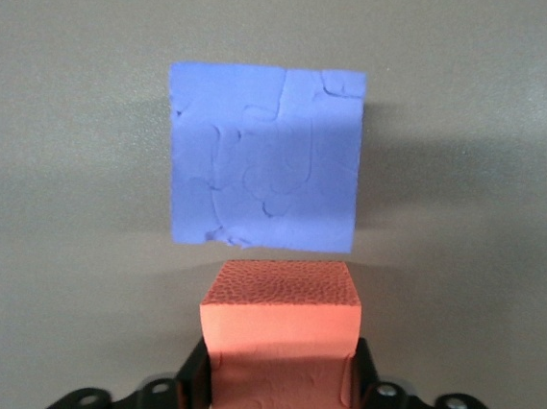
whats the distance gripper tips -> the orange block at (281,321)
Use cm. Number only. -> 4.4
